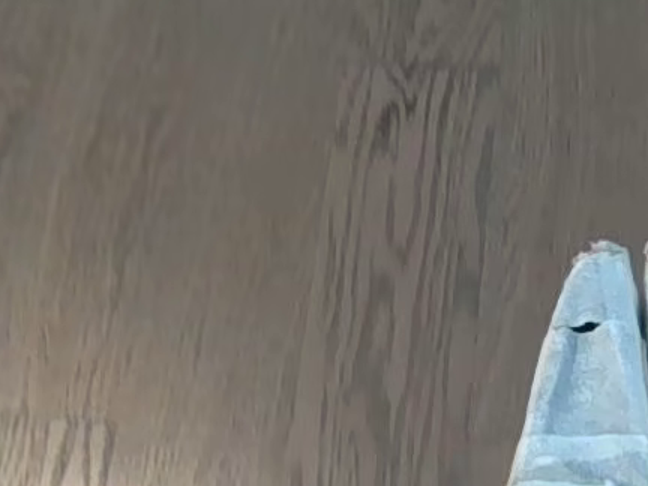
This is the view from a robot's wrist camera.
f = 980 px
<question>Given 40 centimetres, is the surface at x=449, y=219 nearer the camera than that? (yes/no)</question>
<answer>no</answer>
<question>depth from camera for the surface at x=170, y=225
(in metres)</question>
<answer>0.837 metres</answer>
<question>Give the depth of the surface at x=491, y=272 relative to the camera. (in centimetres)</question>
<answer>75.9 centimetres</answer>
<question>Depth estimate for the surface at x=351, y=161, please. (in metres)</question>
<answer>0.823 metres</answer>
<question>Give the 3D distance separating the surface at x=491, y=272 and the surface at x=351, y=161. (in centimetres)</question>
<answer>15.2 centimetres</answer>
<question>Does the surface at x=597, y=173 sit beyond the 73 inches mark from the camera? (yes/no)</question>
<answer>no</answer>
